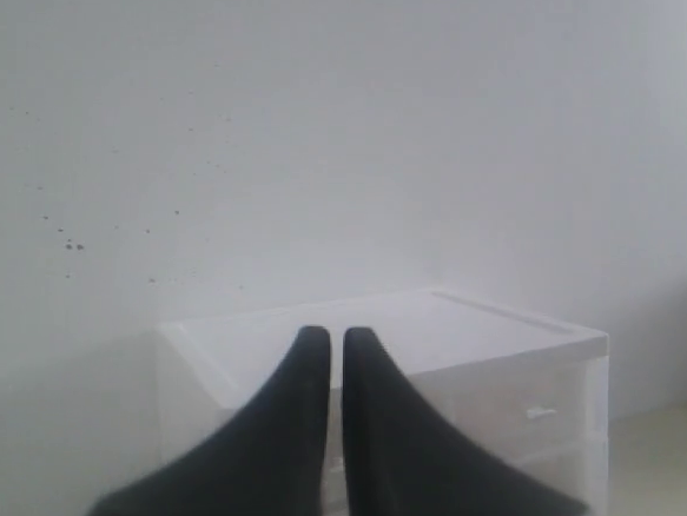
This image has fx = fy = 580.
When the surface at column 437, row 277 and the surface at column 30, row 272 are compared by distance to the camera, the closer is the surface at column 30, row 272.
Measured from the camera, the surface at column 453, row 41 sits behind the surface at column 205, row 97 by ten centimetres.
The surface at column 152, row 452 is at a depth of fifty-eight centimetres.
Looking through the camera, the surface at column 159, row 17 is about fifty-three centimetres away.
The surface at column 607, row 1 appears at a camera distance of seventy-four centimetres.
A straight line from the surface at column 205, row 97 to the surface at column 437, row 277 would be thirty-four centimetres long.
